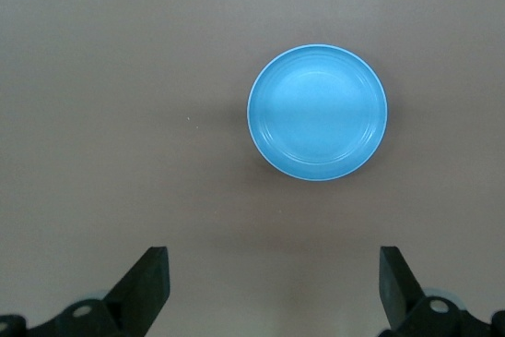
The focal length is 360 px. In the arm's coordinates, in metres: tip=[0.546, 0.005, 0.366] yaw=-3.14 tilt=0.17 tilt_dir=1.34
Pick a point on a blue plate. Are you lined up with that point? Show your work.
Blue plate: pixel (316, 103)
Spot straight below the gripper: (300, 98)
Offset right in the image ≈ 0.023 m
Offset up in the image ≈ -0.008 m
Image right, in the arm's axes = (cos(yaw), sin(yaw)) = (cos(-3.14), sin(-3.14)) = (-1.000, -0.002)
Image up, in the arm's axes = (-sin(yaw), cos(yaw)) = (0.002, -1.000)
Move = offset right × image right + offset up × image up = 0.023 × (-1.000, -0.002) + (-0.008) × (0.002, -1.000) = (-0.023, 0.008) m
New position = tip + move = (0.546, 0.005) + (-0.023, 0.008) = (0.523, 0.013) m
Length of the move = √((-0.023)² + 0.008²) = 0.024 m
Lined up (within 0.02 m)? 0.024 ≥ 0.02, so no
